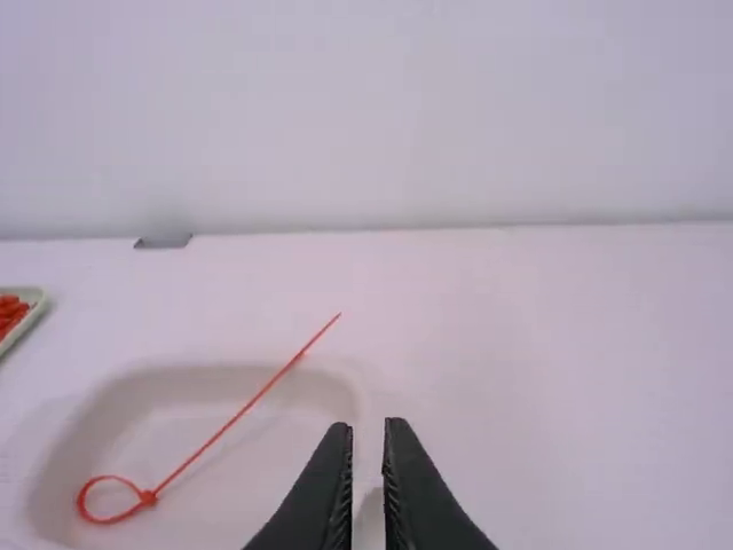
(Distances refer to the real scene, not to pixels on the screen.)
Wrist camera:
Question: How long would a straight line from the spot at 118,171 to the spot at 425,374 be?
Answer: 0.45 metres

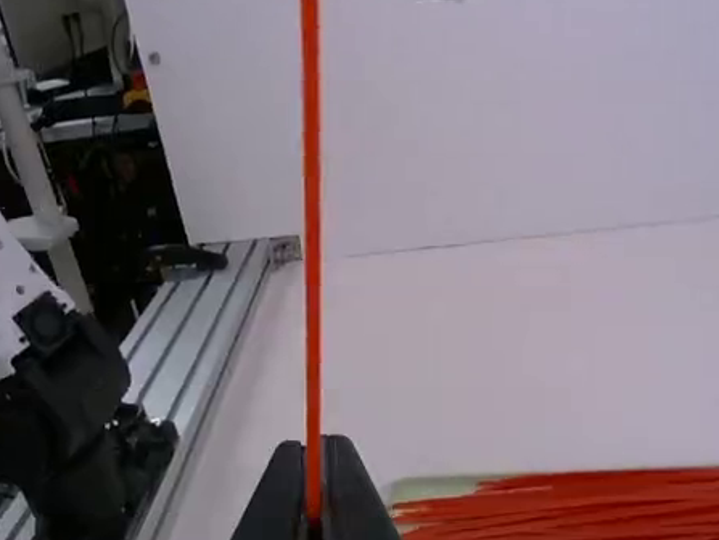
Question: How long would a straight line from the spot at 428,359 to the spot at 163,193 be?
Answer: 1.19 metres

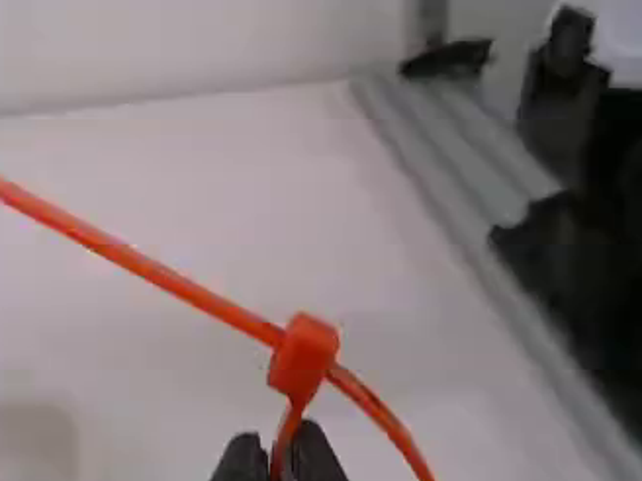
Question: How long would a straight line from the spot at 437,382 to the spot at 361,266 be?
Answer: 0.14 metres

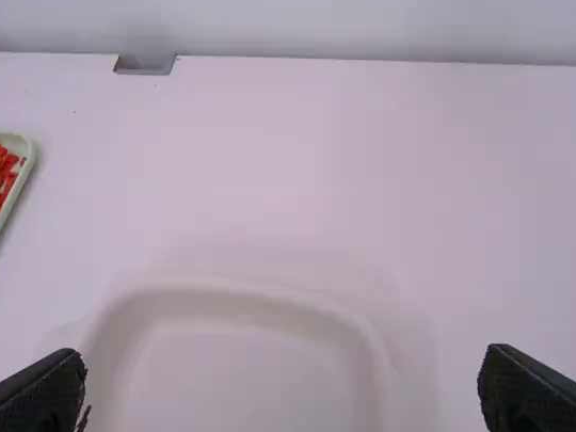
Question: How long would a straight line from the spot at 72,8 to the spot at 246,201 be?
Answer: 0.30 metres

